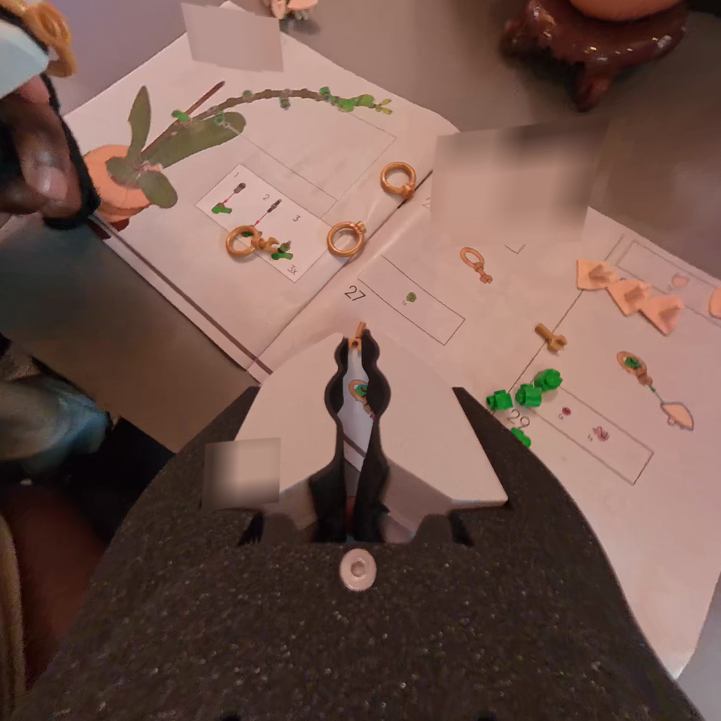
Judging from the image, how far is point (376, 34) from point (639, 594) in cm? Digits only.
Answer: 32.8
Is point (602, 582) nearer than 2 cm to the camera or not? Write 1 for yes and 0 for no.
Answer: 0
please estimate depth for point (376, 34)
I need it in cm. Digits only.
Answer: 19.8
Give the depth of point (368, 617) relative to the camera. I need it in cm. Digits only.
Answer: 4.4
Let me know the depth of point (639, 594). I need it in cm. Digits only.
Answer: 11.5
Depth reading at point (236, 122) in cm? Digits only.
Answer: 18.6
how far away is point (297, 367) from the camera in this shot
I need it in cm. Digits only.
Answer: 10.2
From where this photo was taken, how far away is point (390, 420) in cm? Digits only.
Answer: 8.3
